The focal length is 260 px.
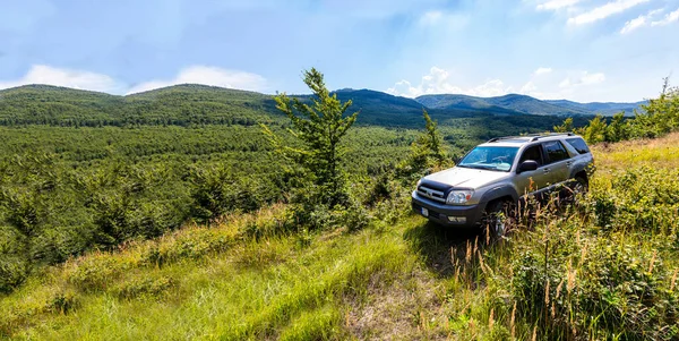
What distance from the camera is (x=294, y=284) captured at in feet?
12.9

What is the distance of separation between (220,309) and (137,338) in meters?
1.00

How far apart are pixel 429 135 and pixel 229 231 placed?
70.0 ft

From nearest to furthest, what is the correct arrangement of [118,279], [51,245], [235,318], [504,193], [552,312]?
[552,312] < [235,318] < [504,193] < [118,279] < [51,245]

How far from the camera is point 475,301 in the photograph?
122 inches

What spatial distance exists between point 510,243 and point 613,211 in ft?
5.46

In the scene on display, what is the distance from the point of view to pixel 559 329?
2.44 m

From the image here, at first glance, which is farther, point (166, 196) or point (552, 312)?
point (166, 196)

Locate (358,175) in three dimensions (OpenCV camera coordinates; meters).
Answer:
(0.88, 0.21, 12.25)

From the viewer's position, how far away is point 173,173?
76188 millimetres

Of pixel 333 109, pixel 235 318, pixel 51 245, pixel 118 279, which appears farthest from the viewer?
pixel 51 245

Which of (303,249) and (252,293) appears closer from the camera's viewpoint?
(252,293)

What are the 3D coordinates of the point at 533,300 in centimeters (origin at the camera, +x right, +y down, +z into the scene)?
(197, 132, 263)

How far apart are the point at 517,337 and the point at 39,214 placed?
70.0 m

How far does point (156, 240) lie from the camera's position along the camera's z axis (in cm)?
802

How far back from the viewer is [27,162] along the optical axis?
242 feet

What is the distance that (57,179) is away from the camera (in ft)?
224

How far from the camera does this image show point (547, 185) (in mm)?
5270

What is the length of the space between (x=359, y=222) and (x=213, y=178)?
38389 mm

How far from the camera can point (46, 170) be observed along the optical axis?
71375 millimetres

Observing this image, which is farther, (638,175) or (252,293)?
(638,175)

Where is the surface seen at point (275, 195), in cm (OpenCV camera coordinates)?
(-1234, 480, 4988)

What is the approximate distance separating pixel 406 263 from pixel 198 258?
4.52m
